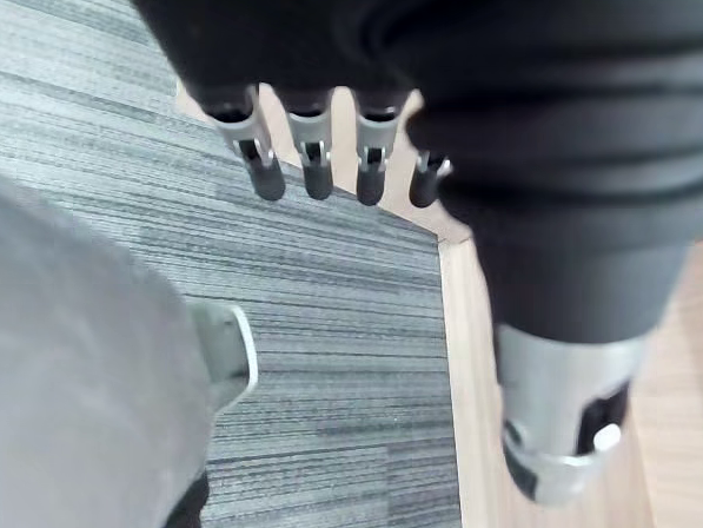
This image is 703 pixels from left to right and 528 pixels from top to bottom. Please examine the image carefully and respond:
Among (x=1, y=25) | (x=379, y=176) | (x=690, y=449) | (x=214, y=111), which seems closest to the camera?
(x=214, y=111)

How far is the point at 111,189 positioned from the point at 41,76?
0.480ft

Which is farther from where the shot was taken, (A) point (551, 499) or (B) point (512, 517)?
(B) point (512, 517)

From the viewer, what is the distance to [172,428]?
59 mm

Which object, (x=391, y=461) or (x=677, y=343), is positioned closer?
(x=391, y=461)

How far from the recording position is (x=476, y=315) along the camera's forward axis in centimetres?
51.0

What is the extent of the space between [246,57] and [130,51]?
0.522 meters

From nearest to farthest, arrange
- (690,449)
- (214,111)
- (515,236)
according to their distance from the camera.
(515,236)
(214,111)
(690,449)

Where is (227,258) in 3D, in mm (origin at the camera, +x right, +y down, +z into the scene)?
(-148, -6, 434)

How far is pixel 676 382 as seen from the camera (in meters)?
0.522

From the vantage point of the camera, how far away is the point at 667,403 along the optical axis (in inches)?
20.83

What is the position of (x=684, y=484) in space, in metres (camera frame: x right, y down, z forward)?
(0.499, 0.330, 0.496)

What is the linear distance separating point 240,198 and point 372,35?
441 millimetres

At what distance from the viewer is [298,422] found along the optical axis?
1.358ft

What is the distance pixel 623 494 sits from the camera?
51.4 cm

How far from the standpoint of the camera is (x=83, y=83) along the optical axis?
1.391ft

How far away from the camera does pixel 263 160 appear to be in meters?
0.138

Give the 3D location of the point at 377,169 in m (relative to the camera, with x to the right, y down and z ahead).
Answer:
(0.011, -0.038, 0.143)

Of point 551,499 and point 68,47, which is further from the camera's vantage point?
point 68,47

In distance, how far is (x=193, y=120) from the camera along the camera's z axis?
0.468 m

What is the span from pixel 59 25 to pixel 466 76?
58.2 centimetres

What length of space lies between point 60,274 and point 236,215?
428 millimetres

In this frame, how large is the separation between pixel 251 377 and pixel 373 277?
1.382ft
